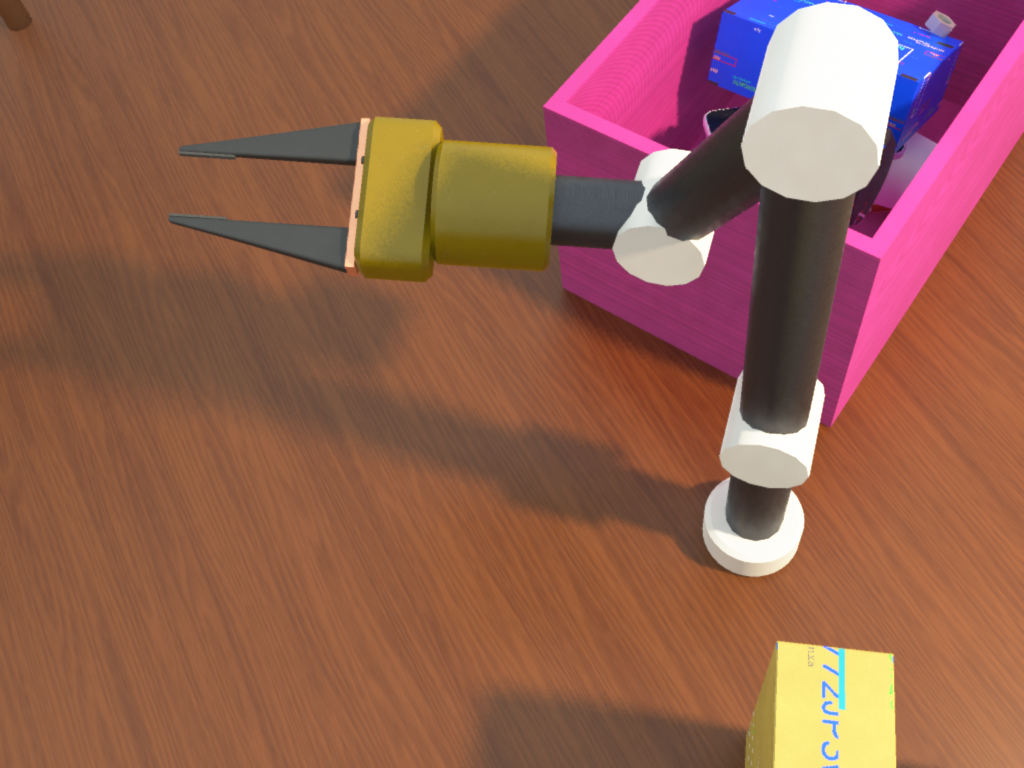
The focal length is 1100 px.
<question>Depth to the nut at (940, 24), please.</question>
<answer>Around 86.0 cm</answer>
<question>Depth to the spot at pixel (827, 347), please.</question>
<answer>Around 79.6 cm</answer>
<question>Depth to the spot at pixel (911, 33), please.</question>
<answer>Around 87.0 cm</answer>
